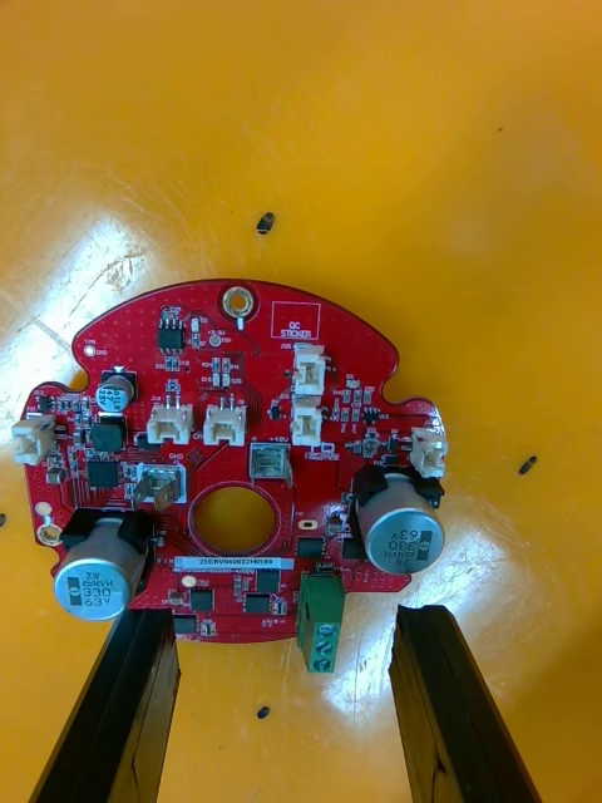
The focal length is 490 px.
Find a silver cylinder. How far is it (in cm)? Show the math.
Position in the image: (398, 528)
Opposite edges: (371, 498), (426, 565)
Size in the image = sqrt((426 - 371)^2 + (565 - 498)^2) = 87 px
True size ≈ 1.7 cm
Depth = focal length * true size / size in the image = 490 * 1.7 / 87 = 9.6 cm
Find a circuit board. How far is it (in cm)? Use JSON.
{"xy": [291, 399], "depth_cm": 10.2}
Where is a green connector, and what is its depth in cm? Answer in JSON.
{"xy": [320, 604], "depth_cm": 11.0}
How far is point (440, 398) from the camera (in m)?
0.117
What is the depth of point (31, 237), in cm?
10.6
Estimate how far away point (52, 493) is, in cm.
10.8
